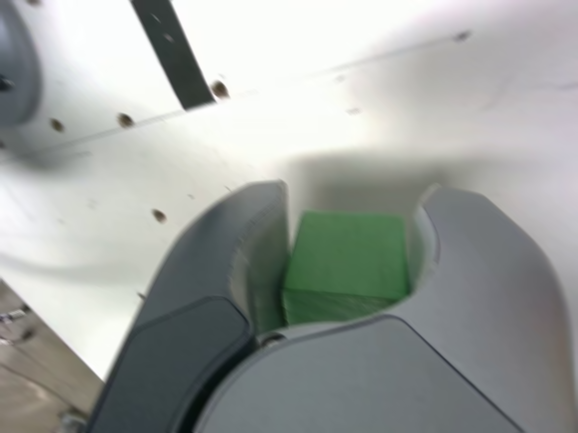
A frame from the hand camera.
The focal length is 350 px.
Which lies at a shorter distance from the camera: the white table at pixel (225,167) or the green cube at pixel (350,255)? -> the green cube
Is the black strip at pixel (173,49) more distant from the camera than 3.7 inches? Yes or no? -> yes
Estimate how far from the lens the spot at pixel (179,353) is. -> 2.6 inches
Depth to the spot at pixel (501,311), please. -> 2.4 inches
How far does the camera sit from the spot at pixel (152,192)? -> 9.1 inches
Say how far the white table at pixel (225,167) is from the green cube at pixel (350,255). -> 4.6 inches
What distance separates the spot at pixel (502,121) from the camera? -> 6.1 inches
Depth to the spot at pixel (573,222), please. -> 6.9 inches
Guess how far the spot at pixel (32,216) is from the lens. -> 10.8 inches
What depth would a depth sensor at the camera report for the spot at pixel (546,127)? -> 6.0 inches
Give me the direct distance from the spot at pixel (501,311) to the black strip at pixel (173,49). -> 6.9 inches
